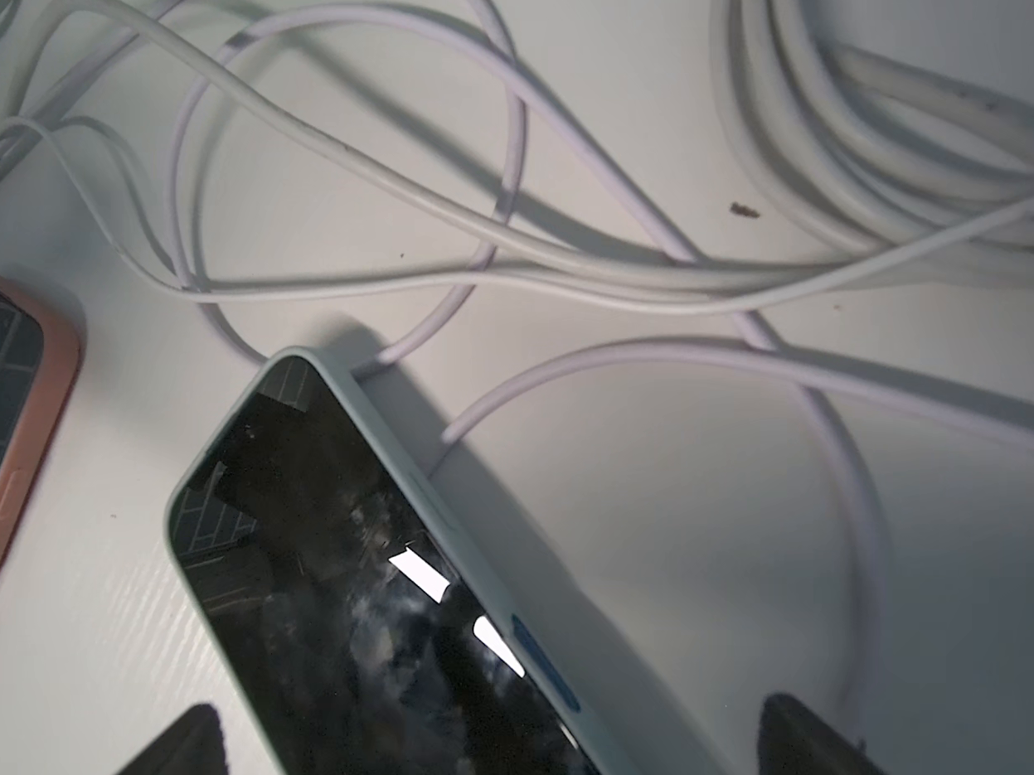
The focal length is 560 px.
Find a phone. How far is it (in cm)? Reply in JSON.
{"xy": [405, 620], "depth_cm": 12.6}
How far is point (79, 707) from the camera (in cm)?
17.7
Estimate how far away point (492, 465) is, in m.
0.140
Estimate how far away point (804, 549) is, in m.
0.113
